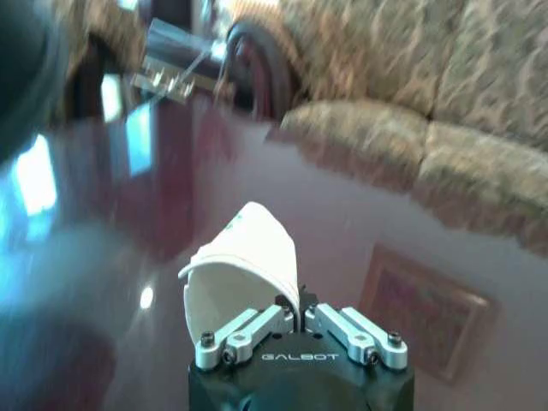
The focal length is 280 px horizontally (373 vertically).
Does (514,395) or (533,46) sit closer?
(514,395)

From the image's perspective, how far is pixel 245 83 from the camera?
1214mm

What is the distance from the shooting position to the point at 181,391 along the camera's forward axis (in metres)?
0.20

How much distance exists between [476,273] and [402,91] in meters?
1.21

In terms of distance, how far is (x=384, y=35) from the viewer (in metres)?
1.40

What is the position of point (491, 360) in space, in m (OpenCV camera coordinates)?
(0.203, 0.107, 0.261)

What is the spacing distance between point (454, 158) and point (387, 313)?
804mm

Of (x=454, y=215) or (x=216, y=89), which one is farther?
(x=216, y=89)

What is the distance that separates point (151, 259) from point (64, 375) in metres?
0.11

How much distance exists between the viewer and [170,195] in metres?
0.39

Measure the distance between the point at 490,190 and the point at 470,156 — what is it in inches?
4.86

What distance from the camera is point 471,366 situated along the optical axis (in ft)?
0.83

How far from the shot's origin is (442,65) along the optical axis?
4.362ft

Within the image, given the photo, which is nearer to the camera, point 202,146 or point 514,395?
point 514,395

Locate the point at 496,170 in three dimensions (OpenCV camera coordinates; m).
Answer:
(0.683, -0.092, 0.855)

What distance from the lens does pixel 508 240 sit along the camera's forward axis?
0.46 meters

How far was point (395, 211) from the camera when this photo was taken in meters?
0.47

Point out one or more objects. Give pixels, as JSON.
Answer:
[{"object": "cup", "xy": [244, 261]}]
